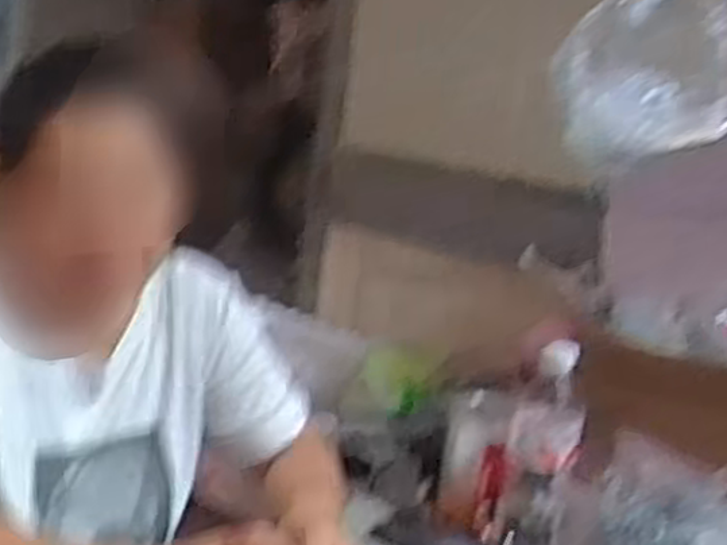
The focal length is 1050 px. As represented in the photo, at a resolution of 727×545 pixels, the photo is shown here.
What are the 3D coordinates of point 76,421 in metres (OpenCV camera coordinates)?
(-0.286, 0.148, 1.040)

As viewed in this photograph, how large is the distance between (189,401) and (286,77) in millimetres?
1888

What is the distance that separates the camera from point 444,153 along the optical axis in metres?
1.579

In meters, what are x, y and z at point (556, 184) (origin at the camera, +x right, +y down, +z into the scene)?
(0.237, -0.108, 1.296)

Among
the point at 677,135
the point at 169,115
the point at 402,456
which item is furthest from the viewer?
the point at 169,115

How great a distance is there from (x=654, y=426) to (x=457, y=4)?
2.499ft

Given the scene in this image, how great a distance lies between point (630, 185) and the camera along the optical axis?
1163 millimetres

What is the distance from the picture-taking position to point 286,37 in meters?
2.906

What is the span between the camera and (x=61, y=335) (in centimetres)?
101.9

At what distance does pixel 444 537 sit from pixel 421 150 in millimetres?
678

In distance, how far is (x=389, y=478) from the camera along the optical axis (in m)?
1.374

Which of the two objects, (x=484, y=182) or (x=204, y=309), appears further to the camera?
(x=484, y=182)

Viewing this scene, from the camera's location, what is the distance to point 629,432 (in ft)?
3.400

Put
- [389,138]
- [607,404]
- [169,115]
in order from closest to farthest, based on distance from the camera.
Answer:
[607,404] → [389,138] → [169,115]

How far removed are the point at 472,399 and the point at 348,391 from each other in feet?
1.095

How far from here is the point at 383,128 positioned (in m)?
1.718

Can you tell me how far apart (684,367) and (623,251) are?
0.225 meters

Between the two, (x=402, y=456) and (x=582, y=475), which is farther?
(x=402, y=456)

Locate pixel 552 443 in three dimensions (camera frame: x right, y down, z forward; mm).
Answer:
(194, 176, 1075)

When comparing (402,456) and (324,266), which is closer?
(402,456)

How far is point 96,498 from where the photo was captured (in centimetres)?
104.6

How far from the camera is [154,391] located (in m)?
1.109

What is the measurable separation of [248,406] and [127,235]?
0.846ft
